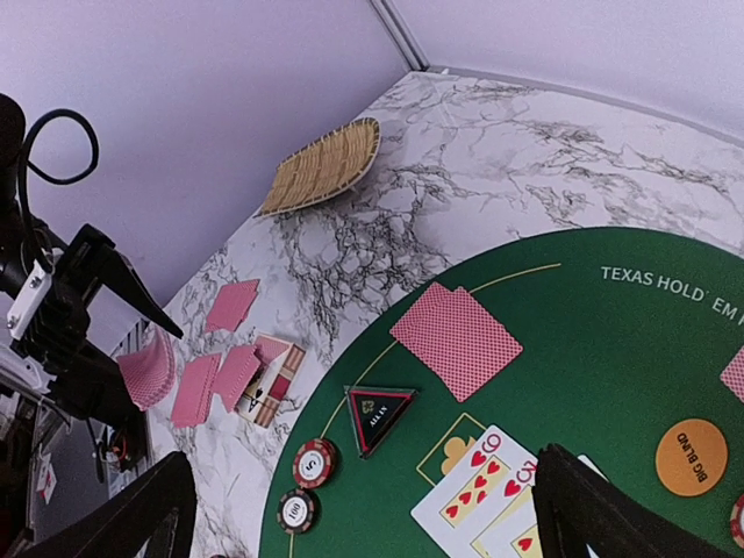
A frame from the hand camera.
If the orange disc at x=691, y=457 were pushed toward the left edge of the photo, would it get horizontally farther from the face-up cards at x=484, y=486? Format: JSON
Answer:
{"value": "no"}
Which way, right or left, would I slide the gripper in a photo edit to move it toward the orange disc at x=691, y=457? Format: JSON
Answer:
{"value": "right"}
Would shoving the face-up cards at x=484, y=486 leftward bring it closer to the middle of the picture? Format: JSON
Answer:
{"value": "yes"}
